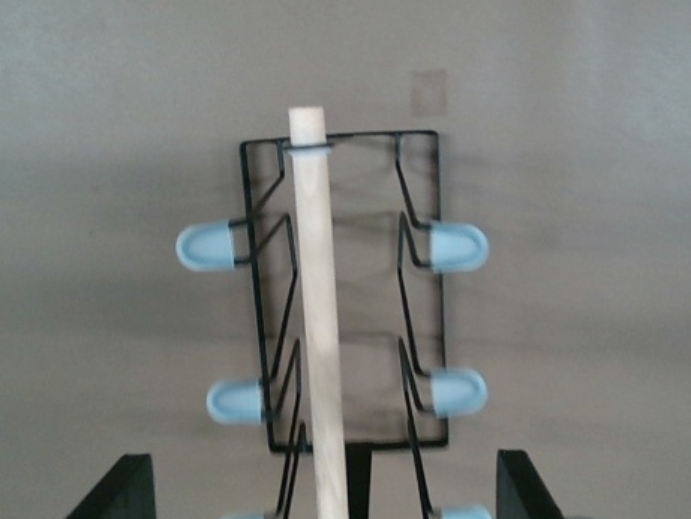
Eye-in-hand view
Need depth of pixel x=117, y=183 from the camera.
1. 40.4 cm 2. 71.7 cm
1
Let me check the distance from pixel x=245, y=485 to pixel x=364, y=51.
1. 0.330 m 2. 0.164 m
1
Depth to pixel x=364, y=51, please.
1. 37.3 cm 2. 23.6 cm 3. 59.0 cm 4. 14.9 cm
1
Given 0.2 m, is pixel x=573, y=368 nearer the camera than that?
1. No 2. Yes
1
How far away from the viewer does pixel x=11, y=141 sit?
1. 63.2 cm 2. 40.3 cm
2
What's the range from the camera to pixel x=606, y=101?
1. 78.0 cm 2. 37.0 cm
2
